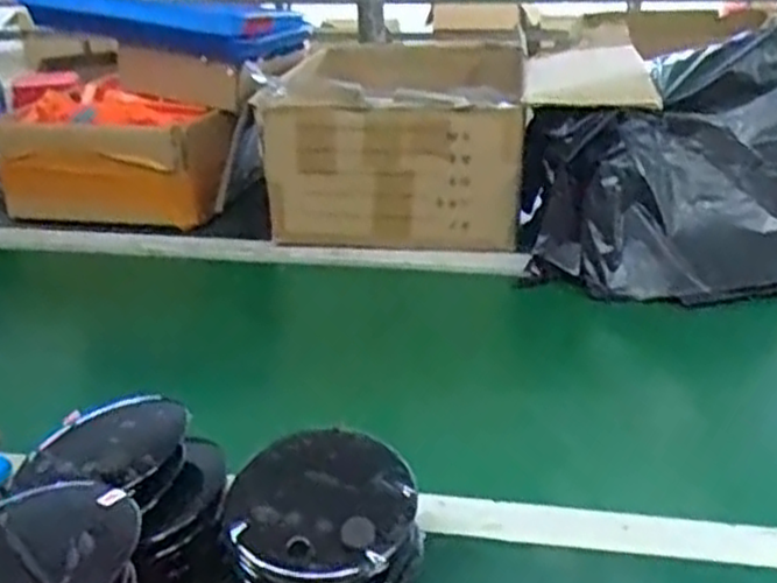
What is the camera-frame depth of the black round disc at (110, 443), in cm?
54.5
